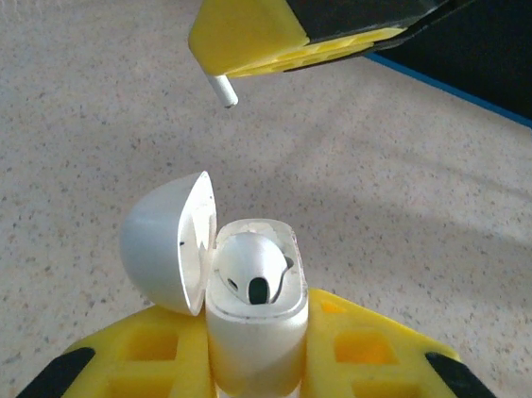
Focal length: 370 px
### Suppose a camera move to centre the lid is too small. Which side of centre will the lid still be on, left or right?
left

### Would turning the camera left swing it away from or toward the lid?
toward

